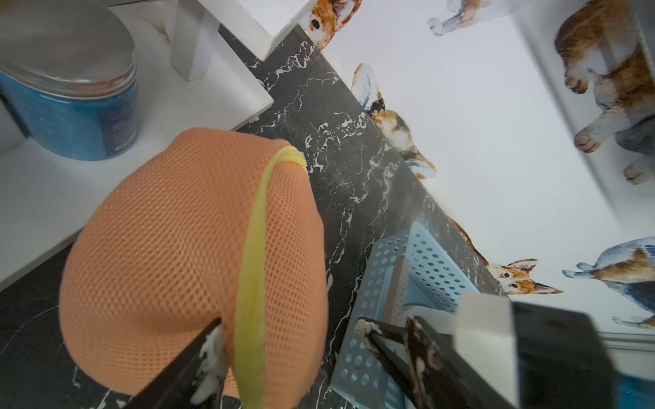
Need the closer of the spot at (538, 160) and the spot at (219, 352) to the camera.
spot at (219, 352)
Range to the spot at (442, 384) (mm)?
71
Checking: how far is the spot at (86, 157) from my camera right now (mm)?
169
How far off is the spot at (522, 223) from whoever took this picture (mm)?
537
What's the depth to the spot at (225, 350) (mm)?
86
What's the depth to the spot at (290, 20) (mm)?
141
